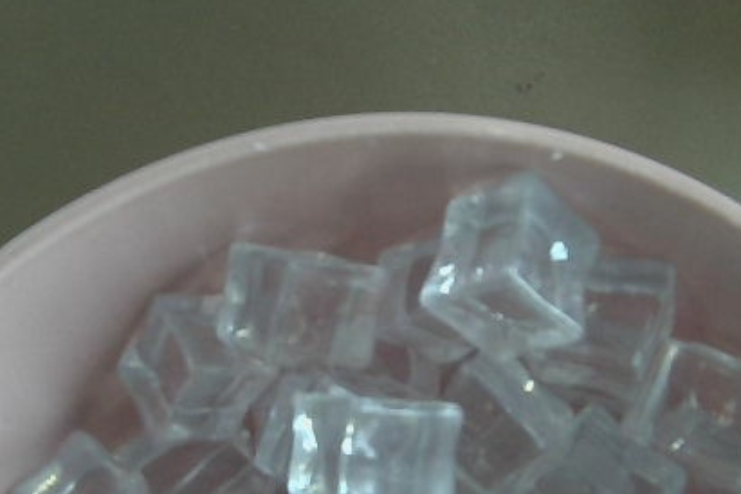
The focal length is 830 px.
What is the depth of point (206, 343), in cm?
15.7
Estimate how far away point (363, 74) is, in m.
0.23
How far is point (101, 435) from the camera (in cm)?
17.0
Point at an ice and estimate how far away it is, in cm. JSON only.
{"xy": [514, 255], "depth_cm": 14.0}
